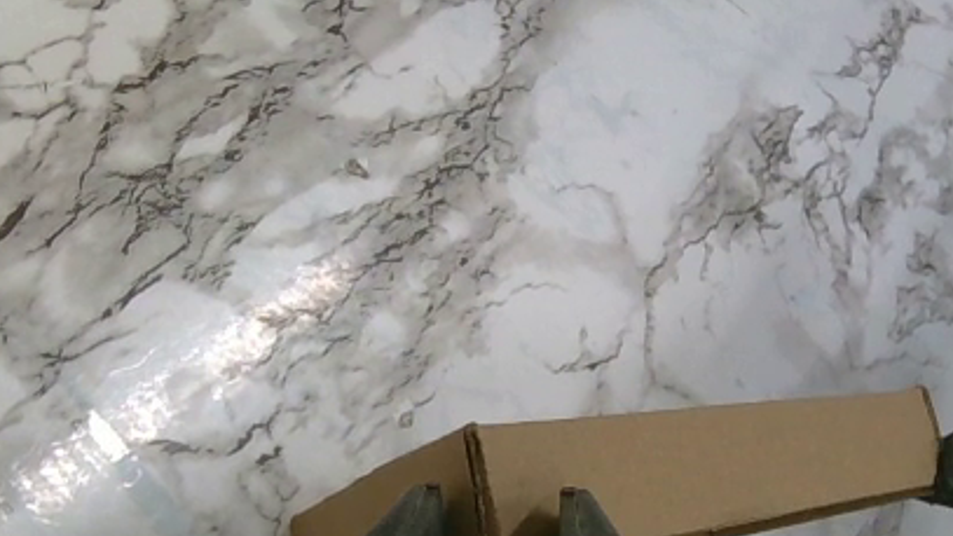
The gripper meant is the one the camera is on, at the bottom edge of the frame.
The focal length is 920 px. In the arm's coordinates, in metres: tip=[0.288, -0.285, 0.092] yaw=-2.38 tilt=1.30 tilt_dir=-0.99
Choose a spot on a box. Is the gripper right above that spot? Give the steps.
Box: pixel (684, 478)
Spot straight below the gripper: (498, 510)
Error right in the image ≈ 0.035 m
Error up in the image ≈ 0.009 m
Image right, in the arm's axes = (cos(yaw), sin(yaw)) = (cos(-2.38), sin(-2.38)) = (-0.724, -0.690)
Image up, in the arm's axes = (-sin(yaw), cos(yaw)) = (0.690, -0.724)
Move = error right × image right + error up × image up = 0.035 × (-0.724, -0.690) + 0.009 × (0.690, -0.724) = (-0.019, -0.031) m
Goal = tip + move = (0.288, -0.285) + (-0.019, -0.031) = (0.269, -0.316) m
Distance to move = √((-0.019)² + (-0.031)²) = 0.036 m
Lined up (within 0.02 m)? 0.036 ≥ 0.02, so no
